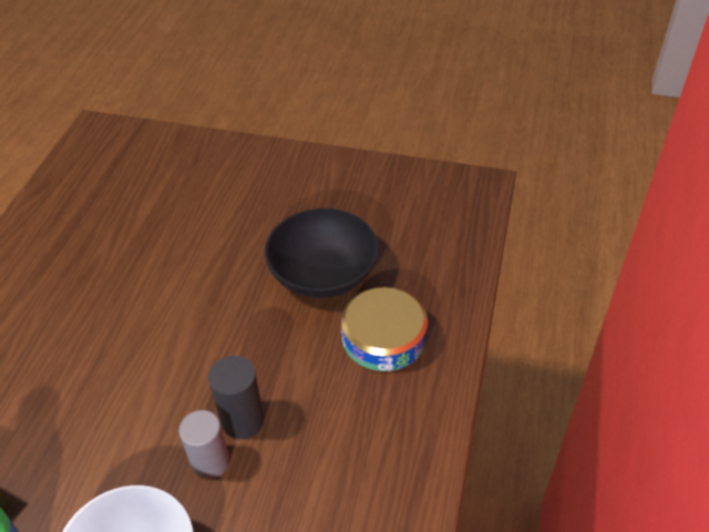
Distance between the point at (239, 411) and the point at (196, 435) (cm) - 4.6 cm
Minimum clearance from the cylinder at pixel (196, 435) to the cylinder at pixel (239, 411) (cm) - 1.2 cm
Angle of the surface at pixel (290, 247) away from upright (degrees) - 47°
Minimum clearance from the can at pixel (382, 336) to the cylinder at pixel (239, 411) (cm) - 10.1 cm
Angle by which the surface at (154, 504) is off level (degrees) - 69°
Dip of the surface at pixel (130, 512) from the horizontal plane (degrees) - 64°
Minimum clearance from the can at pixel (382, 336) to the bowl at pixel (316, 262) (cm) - 1.1 cm
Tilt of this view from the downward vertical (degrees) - 42°
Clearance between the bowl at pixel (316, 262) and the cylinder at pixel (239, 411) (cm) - 11.8 cm
